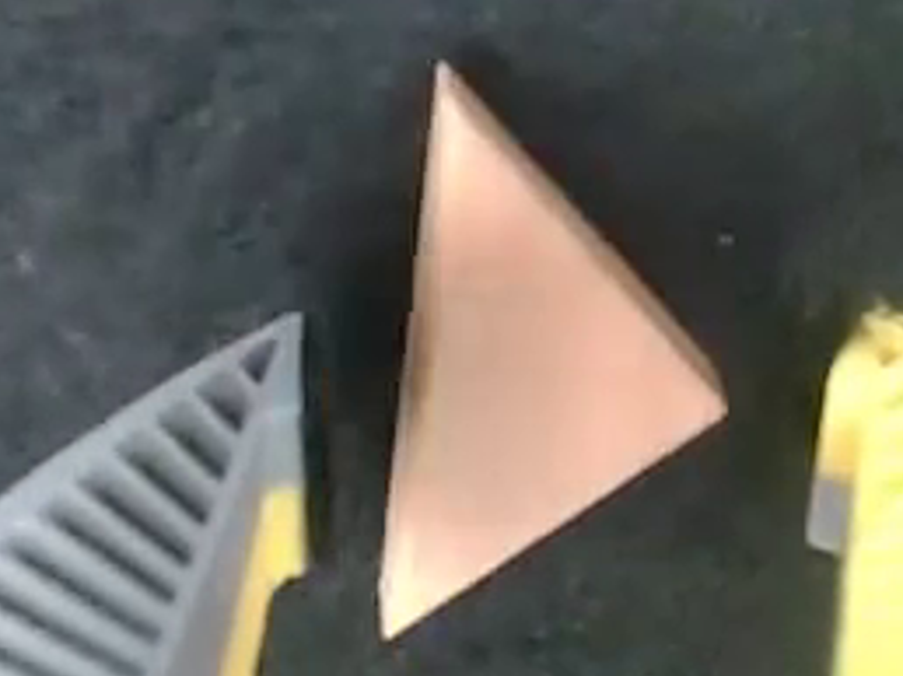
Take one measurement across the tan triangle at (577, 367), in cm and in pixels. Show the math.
Actual span ≈ 2.5 cm
Opposite edges: (406, 349), (719, 383)
Span in pixels = √((719 − 406)² + (383 − 349)²) = 315 px
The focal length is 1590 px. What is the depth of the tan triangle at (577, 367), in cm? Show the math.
Depth = focal length × actual span / span in pixels = 1590 × 2.5 / 315 = 12.6 cm
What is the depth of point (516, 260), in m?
0.118
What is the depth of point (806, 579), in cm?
13.7
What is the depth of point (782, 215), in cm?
12.3
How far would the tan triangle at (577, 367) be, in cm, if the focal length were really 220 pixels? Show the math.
Depth = focal length × actual span / span in pixels = 220 × 2.5 / 315 = 1.7 cm
